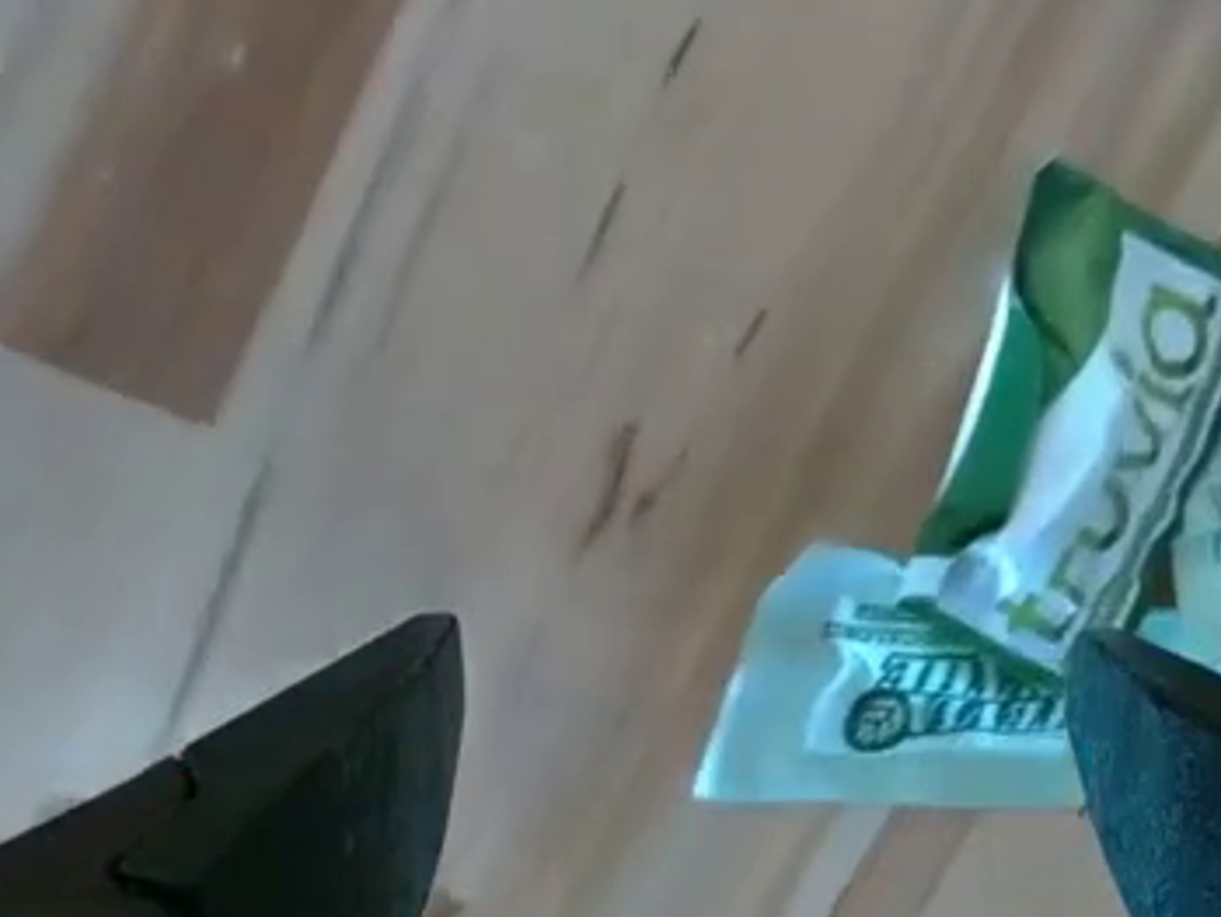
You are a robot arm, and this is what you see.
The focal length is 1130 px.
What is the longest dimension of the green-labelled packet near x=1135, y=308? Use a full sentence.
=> The physical length of the green-labelled packet near x=1135, y=308 comes to roughly 1.9 in.
